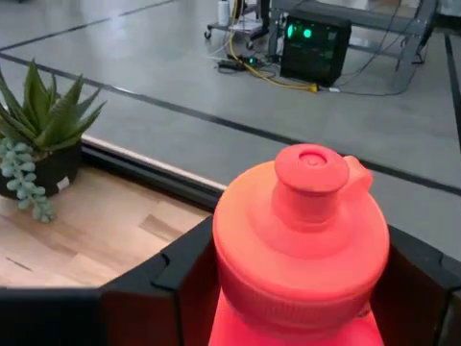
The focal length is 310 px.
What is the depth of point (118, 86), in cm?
241.5
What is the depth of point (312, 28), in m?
2.54
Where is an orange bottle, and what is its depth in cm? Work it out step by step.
Position in the image: (301, 257)
Edges: (214, 243), (388, 250)
Size in the image = sqrt((388 - 214)^2 + (250 - 243)^2) = 174 px
True size: about 4.3 cm
Distance from the camera = focal length * true size / size in the image = 310 * 4.3 / 174 = 7.7 cm
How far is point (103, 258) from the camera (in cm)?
27.9
